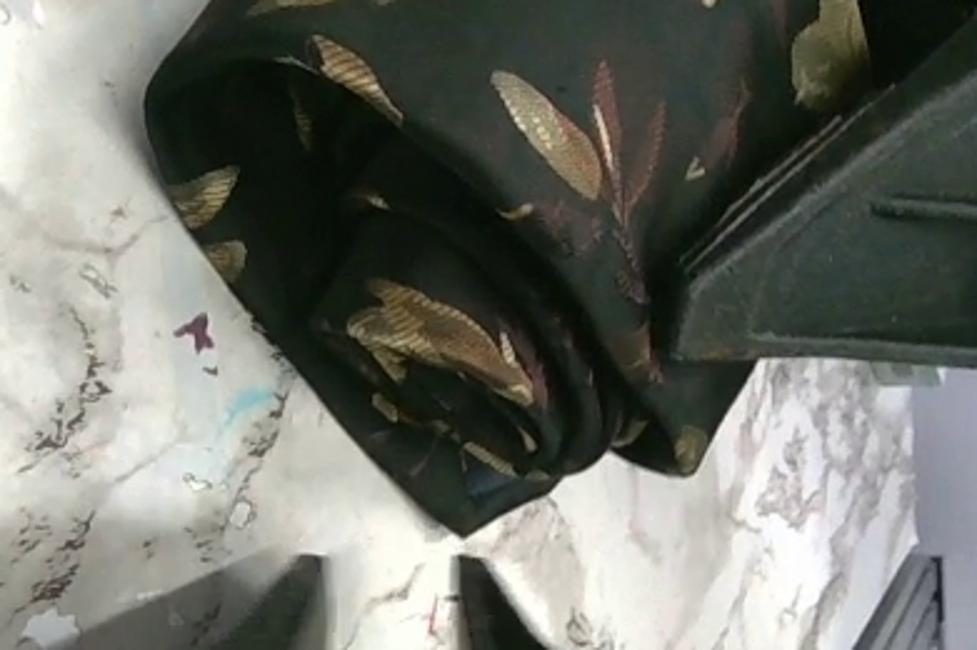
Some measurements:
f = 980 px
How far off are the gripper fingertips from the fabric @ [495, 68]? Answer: About 74 millimeters
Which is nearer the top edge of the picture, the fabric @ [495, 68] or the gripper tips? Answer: The fabric @ [495, 68]
